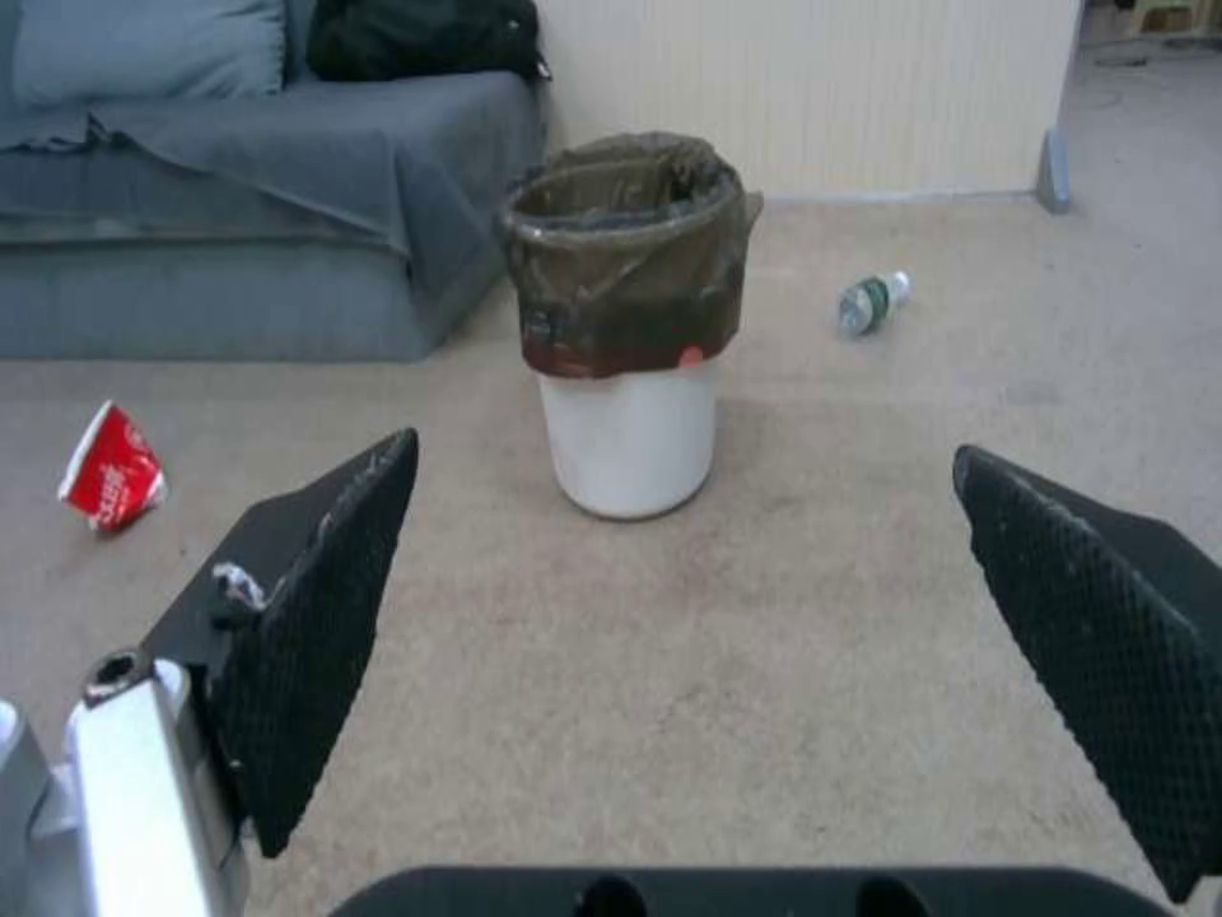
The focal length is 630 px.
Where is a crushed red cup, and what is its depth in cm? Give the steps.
Pixel: (112, 465)
Endpoints: (82, 513), (143, 438)
Size in the image = √((143 - 82)² + (513 - 438)²) = 97 px
Real size ≈ 11.7 cm
Distance = focal length × real size / size in the image = 630 × 11.7 / 97 = 76.0 cm
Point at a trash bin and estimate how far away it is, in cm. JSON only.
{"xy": [628, 324], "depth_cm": 58.8}
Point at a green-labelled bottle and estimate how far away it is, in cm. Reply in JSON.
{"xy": [872, 303], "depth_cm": 95.7}
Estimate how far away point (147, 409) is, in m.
0.989
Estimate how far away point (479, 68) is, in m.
1.314
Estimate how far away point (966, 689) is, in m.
0.501
